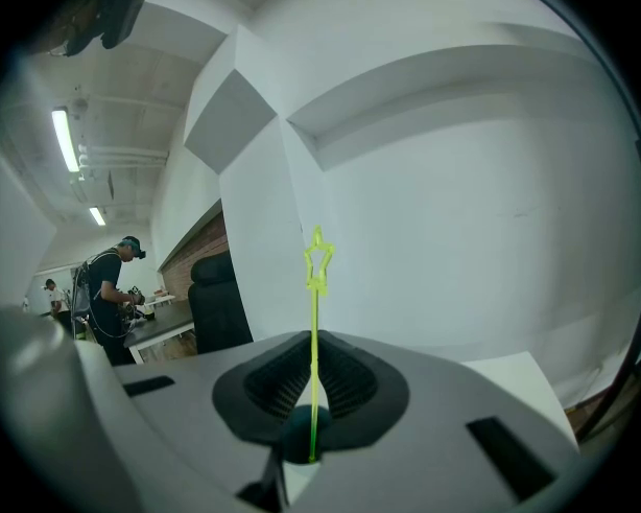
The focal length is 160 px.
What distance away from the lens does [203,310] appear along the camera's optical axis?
2.465 ft

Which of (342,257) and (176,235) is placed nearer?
(342,257)

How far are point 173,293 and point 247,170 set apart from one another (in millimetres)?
3686

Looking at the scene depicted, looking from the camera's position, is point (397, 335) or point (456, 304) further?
point (397, 335)

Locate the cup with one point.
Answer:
(297, 435)

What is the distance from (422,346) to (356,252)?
396mm

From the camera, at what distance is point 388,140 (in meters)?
0.398

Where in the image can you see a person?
(112, 295)

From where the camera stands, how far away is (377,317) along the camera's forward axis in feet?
1.679

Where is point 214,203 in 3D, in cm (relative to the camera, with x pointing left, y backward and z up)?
(57.7, -73.5, 29.1)

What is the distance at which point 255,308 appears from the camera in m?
0.571

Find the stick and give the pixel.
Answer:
(315,346)

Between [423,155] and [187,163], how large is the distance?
1609 mm

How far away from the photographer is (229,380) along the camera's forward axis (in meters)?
0.052

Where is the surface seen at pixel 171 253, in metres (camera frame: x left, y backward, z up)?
(2.023, -1.655, 0.037)

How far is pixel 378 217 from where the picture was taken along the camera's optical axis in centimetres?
46.2

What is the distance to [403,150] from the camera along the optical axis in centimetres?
38.5

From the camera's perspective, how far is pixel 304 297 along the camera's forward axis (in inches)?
16.72

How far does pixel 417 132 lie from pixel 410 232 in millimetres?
304

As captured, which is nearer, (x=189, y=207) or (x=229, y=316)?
(x=229, y=316)
